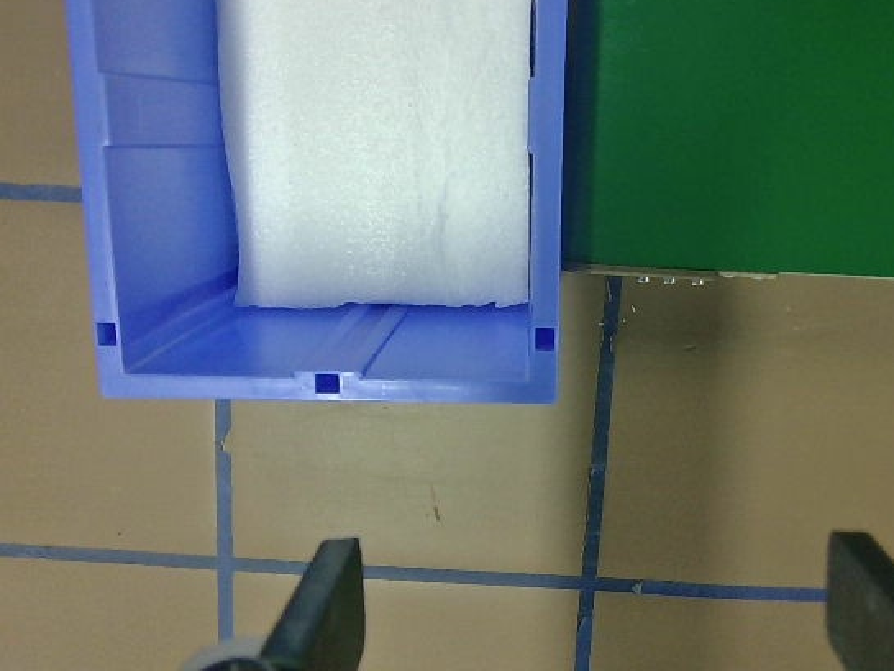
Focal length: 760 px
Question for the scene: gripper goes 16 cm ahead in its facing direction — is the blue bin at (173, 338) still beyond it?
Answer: yep
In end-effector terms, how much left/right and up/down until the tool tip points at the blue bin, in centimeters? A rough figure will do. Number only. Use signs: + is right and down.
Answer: [-19, -1]
